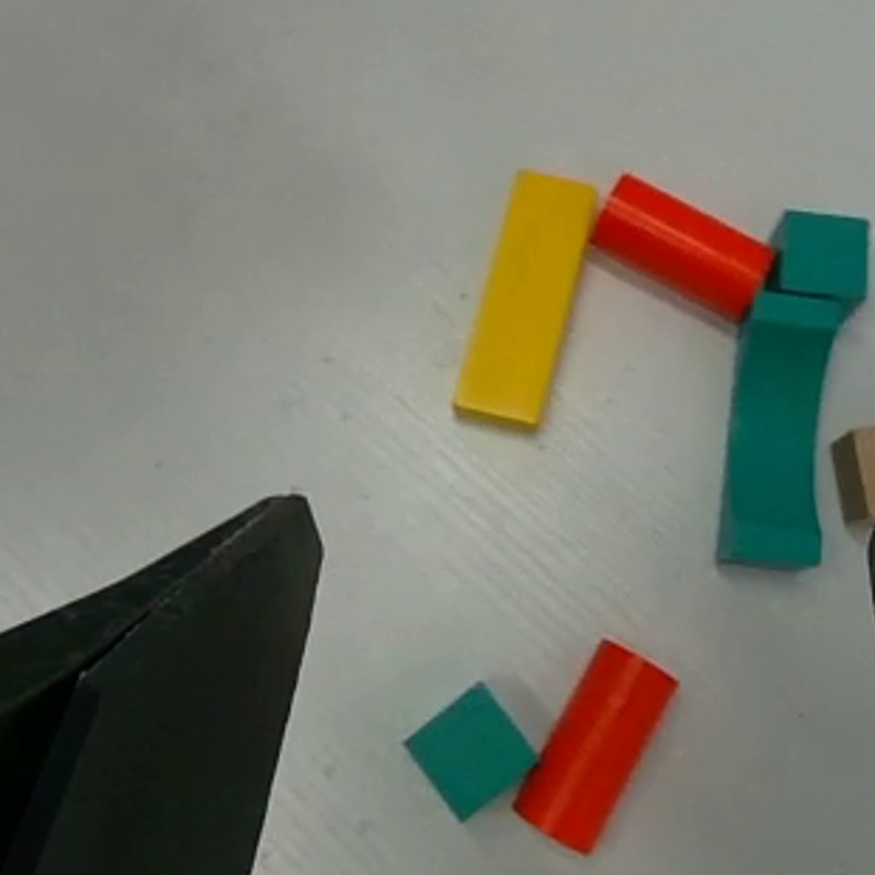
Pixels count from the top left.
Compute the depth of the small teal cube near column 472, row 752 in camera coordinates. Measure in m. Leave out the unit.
0.277

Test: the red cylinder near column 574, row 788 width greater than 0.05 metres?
no

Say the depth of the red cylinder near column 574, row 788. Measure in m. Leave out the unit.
0.278

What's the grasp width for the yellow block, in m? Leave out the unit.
0.024

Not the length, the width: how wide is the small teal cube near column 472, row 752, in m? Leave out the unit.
0.024

